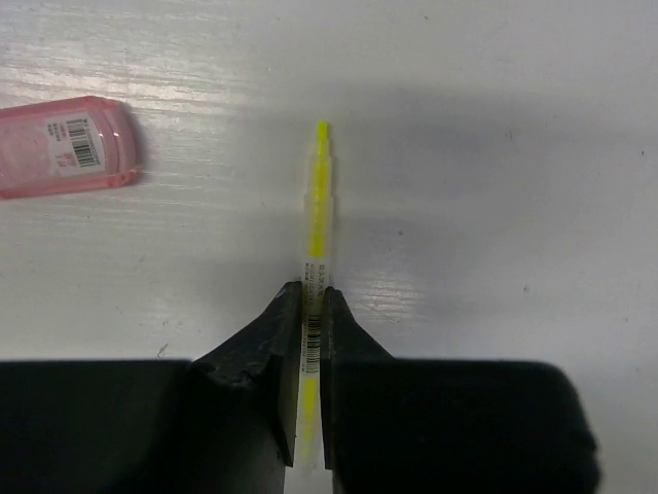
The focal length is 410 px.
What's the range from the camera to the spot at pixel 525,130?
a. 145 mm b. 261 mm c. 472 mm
a.
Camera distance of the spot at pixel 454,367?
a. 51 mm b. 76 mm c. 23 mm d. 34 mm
d.
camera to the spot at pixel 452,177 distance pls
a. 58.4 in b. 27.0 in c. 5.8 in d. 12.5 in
c.
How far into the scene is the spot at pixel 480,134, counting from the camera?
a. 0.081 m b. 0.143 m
b.
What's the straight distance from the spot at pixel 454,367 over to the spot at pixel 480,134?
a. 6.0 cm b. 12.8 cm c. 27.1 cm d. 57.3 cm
b.
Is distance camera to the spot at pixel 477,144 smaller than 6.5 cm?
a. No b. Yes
a.
